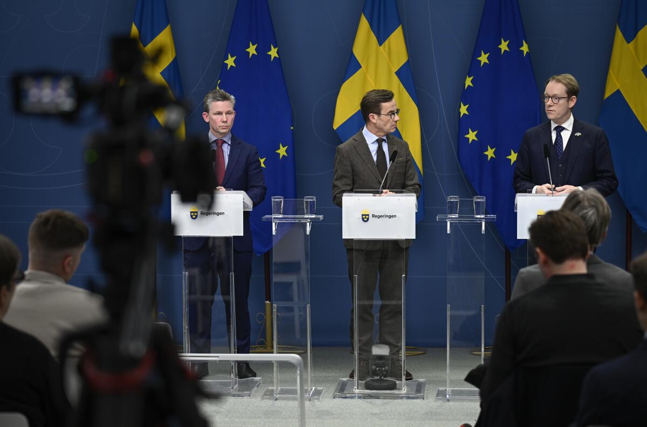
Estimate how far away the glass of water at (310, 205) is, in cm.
1062.5
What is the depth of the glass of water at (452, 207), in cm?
1035.9
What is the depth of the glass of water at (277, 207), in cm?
1060.9
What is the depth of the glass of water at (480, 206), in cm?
1038.3
